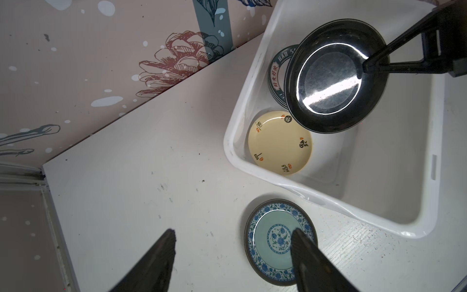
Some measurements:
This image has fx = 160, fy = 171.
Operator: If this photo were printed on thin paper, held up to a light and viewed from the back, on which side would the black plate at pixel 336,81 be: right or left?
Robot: Left
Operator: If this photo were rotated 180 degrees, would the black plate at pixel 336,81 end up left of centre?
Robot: Yes
